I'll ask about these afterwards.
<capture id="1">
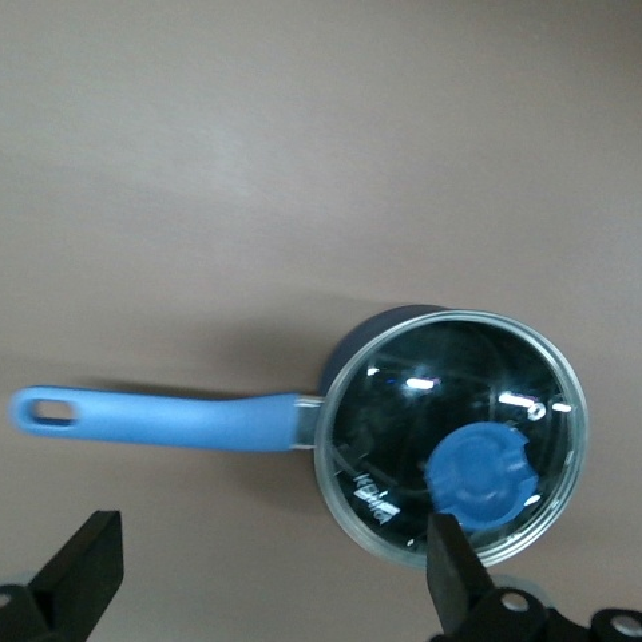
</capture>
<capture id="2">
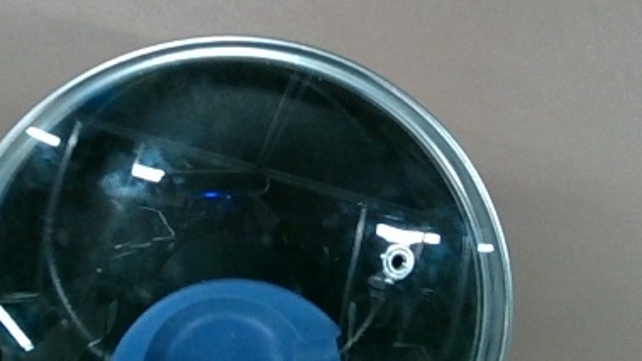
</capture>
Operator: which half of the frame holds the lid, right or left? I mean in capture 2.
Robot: left
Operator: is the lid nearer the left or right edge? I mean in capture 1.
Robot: right
